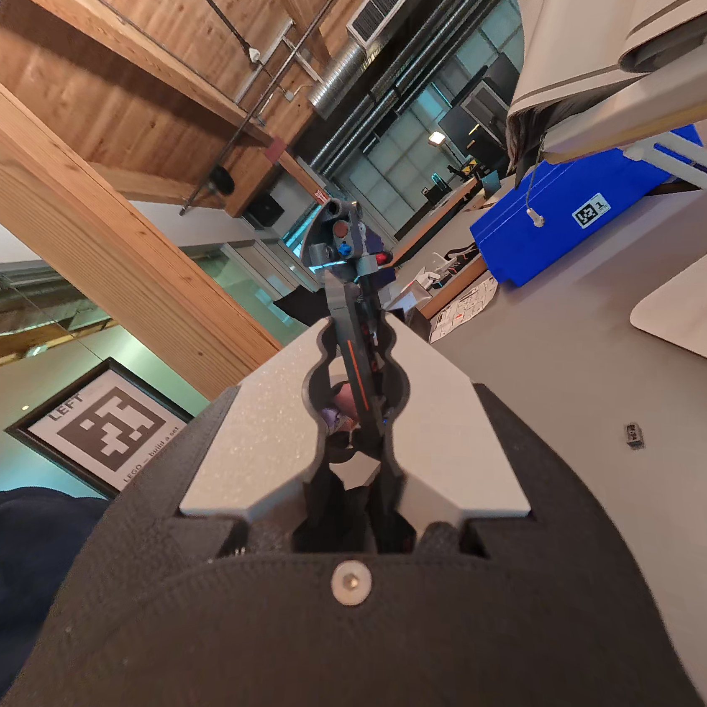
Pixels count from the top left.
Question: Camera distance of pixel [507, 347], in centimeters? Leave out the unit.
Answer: 44.5

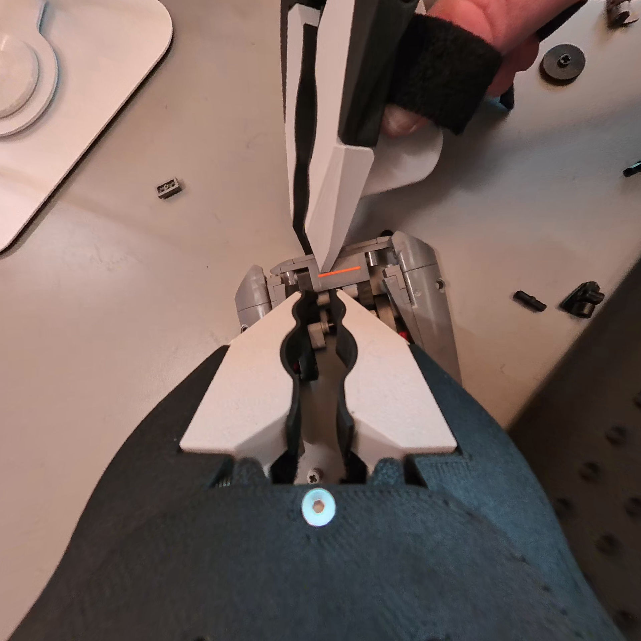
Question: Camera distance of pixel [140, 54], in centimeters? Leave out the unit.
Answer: 19.1

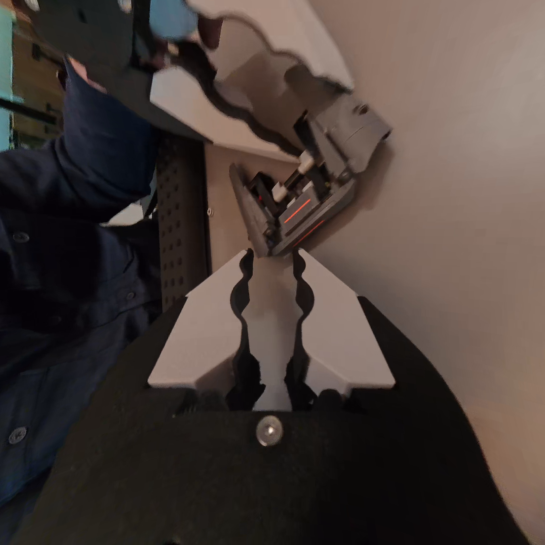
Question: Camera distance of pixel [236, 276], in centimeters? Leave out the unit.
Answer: 10.5

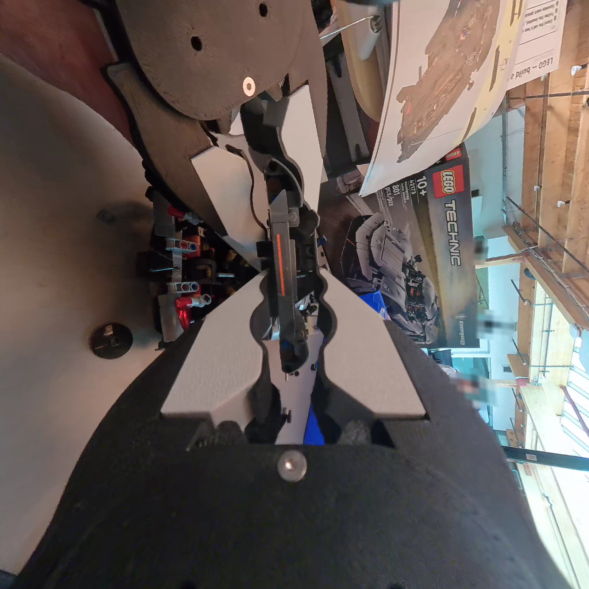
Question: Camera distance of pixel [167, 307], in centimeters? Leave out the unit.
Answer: 16.3

